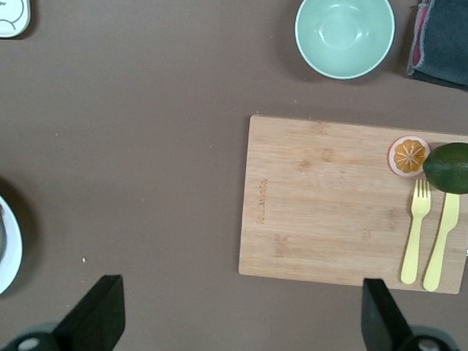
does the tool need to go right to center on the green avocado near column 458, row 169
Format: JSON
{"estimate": true}
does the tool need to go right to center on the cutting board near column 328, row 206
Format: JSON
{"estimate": true}
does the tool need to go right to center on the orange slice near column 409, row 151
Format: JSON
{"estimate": true}
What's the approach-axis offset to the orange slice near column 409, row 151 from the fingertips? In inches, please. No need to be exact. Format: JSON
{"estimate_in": 15}
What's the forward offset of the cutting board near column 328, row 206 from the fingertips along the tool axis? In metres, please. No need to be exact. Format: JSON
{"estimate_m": 0.40}
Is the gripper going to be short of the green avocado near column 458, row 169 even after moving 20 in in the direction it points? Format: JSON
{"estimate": false}
